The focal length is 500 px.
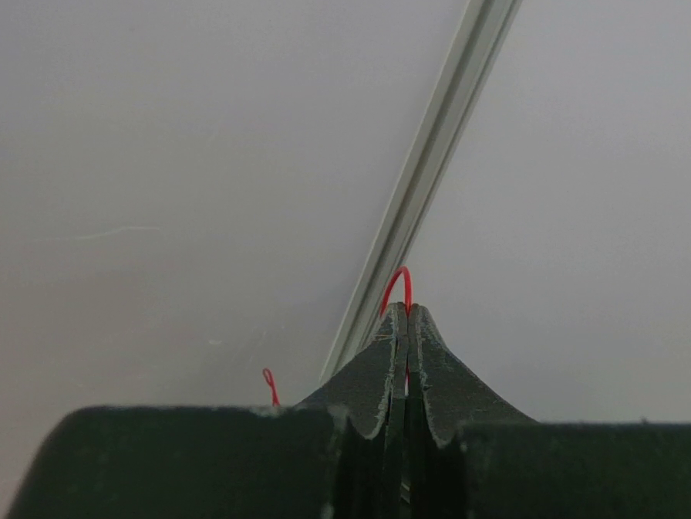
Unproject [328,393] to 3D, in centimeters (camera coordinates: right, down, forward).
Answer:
(-0.3, 2.2, 8.5)

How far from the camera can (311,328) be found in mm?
538

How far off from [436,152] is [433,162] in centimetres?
1.1

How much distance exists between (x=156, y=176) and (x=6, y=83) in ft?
0.26

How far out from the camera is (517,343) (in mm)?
495

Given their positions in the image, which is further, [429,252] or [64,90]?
[429,252]

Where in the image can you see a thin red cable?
(409, 289)

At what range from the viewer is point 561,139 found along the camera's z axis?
40.7 cm

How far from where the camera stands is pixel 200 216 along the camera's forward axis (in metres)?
0.31

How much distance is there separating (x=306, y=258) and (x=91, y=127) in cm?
22.7

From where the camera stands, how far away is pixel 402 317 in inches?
5.23

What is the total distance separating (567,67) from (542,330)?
0.24 metres

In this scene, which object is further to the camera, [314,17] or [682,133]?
[682,133]

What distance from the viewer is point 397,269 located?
1.788 ft

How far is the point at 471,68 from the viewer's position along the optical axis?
42.3 centimetres

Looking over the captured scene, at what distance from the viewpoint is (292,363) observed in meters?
0.55

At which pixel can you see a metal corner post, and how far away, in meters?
(437, 149), 0.462 meters

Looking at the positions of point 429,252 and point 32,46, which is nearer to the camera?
point 32,46

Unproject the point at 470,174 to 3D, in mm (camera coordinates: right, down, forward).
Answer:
(120, -82, 470)
